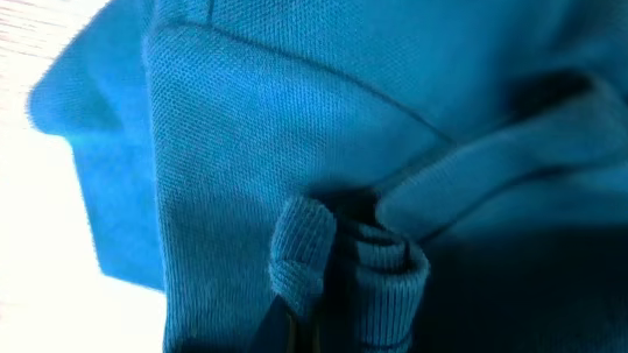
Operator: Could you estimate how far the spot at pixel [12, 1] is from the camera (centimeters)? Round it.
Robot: 15 cm or so.
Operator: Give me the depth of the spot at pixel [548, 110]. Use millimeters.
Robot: That's 150 mm.
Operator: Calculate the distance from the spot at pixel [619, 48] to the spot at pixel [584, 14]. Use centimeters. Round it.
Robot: They're about 2 cm apart.
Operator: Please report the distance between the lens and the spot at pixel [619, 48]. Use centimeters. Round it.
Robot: I'd say 14 cm.
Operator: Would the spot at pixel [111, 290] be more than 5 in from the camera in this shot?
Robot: Yes.
